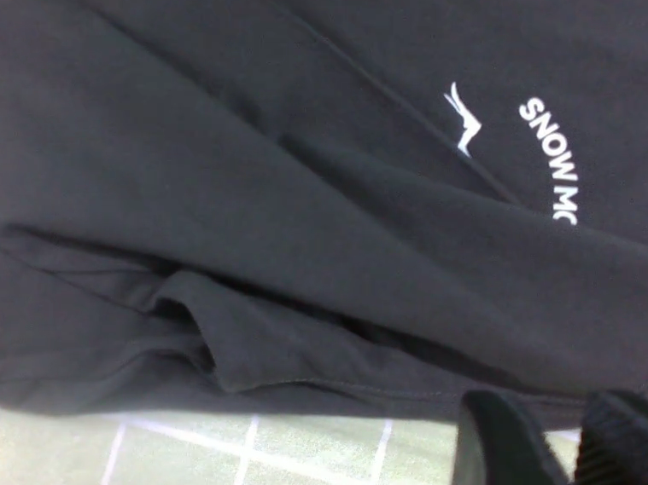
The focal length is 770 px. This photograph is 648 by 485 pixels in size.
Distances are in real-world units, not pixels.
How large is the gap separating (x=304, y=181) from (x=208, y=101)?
5.1 centimetres

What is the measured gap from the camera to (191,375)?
29.5cm

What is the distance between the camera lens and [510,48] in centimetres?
32.2

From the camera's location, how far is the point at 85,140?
30.5 centimetres

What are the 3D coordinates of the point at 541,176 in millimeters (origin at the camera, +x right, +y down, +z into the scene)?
(85, -26, 313)

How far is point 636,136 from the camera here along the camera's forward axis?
1.041 ft

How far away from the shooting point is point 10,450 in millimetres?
293

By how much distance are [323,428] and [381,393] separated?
0.027m

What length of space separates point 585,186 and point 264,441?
160mm

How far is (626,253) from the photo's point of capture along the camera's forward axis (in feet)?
1.011

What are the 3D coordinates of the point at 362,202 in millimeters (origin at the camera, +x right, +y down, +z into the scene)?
(15, -16, 307)

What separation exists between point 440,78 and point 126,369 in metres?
0.170

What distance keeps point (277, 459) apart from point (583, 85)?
7.54 inches

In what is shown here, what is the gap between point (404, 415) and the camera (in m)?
0.299

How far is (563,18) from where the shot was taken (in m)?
0.325

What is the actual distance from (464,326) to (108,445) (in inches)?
5.70

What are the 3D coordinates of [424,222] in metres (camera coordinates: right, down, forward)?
(0.039, -0.008, 0.307)

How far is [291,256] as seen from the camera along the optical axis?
0.990 ft
